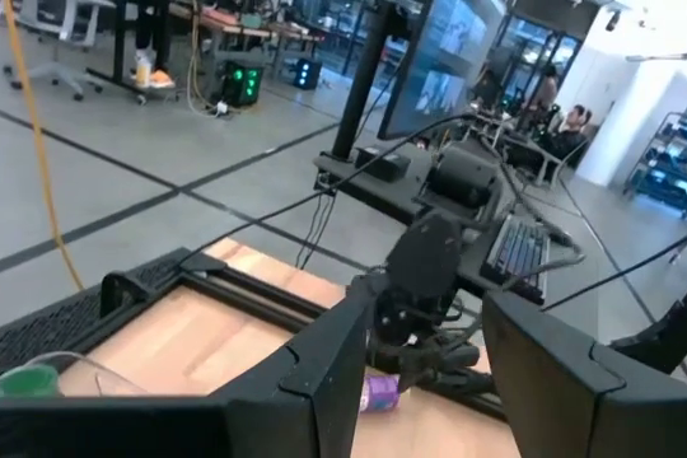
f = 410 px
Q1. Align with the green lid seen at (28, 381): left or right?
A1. Left.

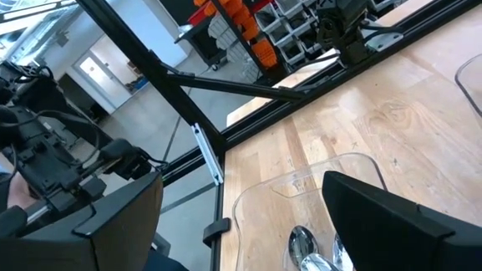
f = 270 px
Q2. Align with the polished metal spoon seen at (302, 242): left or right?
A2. Right.

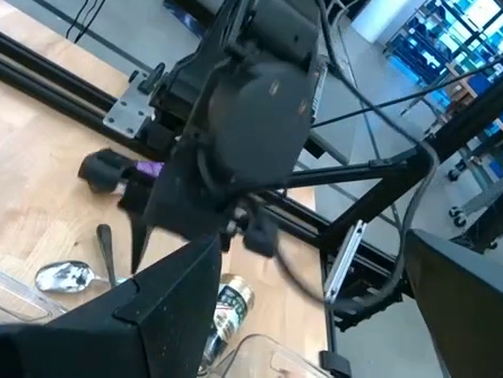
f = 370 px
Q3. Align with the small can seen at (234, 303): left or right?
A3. Left.

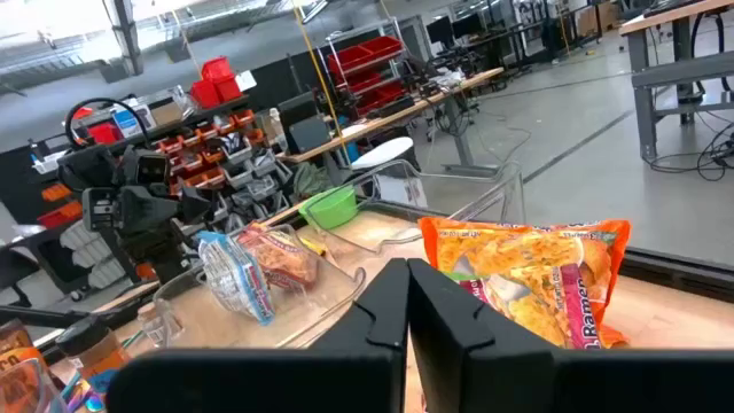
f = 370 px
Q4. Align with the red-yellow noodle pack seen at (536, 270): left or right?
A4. Right.

